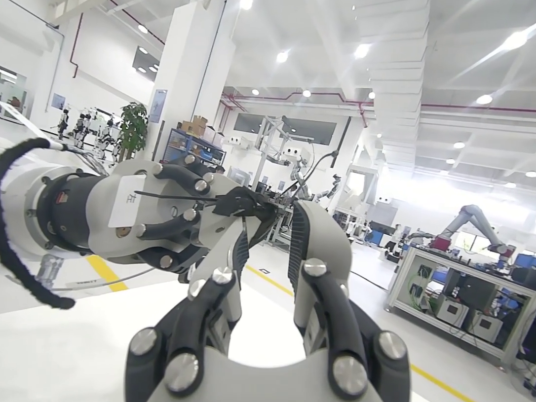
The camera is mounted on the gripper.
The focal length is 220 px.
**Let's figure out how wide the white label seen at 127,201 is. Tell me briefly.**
To fit around the white label seen at 127,201, the fingers should spread 0.6 in.

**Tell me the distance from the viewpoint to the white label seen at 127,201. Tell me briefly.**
The white label seen at 127,201 is at a depth of 5.9 in.

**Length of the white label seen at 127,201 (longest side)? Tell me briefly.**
The real-world length of the white label seen at 127,201 comes to approximately 1.5 in.

